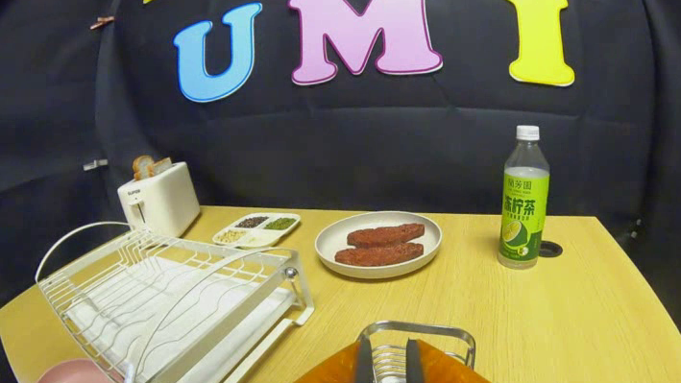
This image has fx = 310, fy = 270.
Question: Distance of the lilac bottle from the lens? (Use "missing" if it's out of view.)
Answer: missing

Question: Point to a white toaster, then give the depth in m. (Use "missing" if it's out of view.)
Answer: [158, 197], 0.592 m

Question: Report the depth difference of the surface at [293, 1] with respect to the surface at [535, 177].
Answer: roughly 0.319 m

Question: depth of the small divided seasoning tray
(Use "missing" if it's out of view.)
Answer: roughly 0.611 m

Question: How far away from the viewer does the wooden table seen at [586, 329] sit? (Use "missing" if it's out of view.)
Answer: roughly 0.217 m

